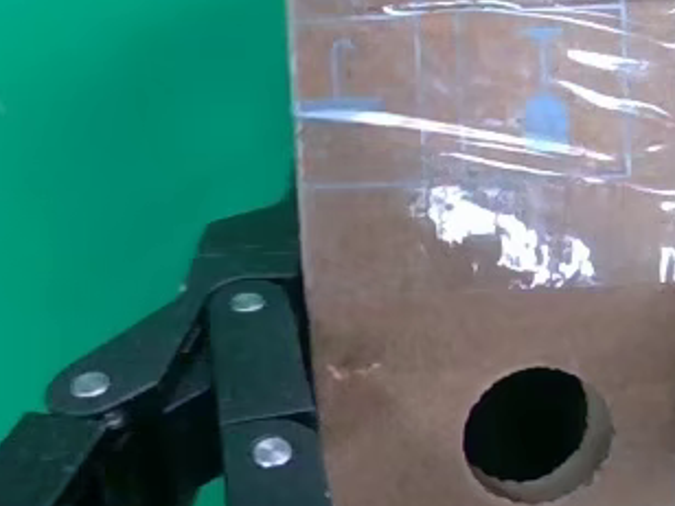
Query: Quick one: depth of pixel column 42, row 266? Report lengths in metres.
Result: 0.357 metres
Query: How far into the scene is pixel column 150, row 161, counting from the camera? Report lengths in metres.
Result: 0.349 metres
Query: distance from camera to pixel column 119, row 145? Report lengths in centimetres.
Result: 34.7 centimetres
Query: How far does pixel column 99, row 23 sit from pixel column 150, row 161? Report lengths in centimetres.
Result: 5.2 centimetres
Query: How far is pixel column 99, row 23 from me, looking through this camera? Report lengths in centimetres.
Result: 33.4 centimetres
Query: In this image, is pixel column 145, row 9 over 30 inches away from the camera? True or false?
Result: False
